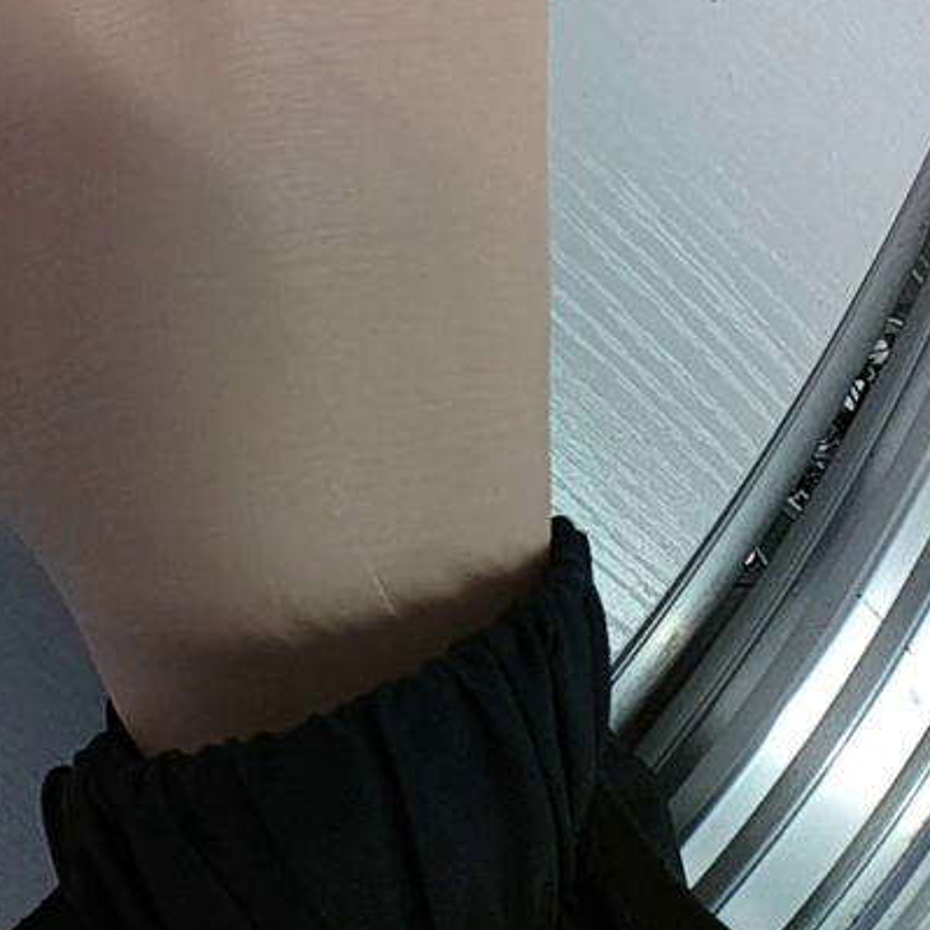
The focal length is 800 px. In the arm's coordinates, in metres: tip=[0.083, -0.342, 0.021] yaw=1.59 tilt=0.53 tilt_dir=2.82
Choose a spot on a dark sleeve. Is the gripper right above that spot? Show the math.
Dark sleeve: at (353, 816)
Spot straight below the gripper: (345, 732)
Error right in the image ~ -0.009 m
Error up in the image ~ 0.017 m (measured parallel to the ground, though from here the point appears below the landing spot)
Image right, in the arm's axes = (cos(yaw), sin(yaw)) = (cos(1.59), sin(1.59)) = (-0.019, 1.000)
Image up, in the arm's axes = (-sin(yaw), cos(yaw)) = (-1.000, -0.019)
Move = error right * image right + error up * image up = -0.009 * (-0.019, 1.000) + 0.017 * (-1.000, -0.019) = (-0.017, -0.009) m
Target = tip + move = (0.083, -0.342) + (-0.017, -0.009) = (0.066, -0.351) m
Distance to move = sqrt((-0.017)**2 + (-0.009)**2) = 0.019 m
Lined up (within 0.02 m)? 0.019 < 0.02, so yes
